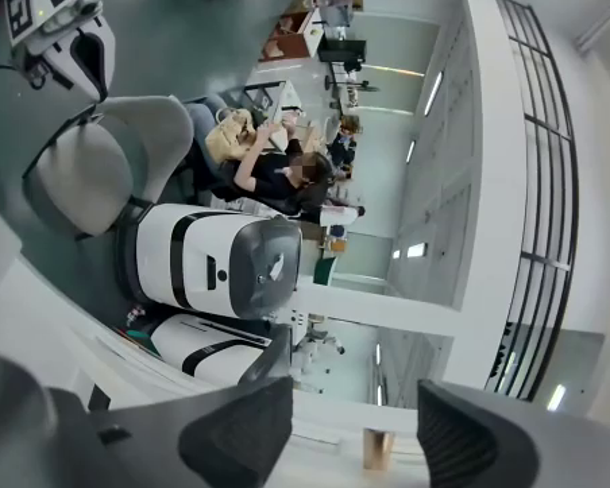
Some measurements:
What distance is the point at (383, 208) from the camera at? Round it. The depth is 582 cm.
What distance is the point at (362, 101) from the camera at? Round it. The depth is 589 cm.
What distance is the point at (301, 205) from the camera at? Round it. The depth is 151 cm.
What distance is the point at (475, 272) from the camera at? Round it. The depth is 121 cm.
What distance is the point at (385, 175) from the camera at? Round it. The depth is 588 cm.
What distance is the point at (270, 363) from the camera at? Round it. The depth is 117 cm.
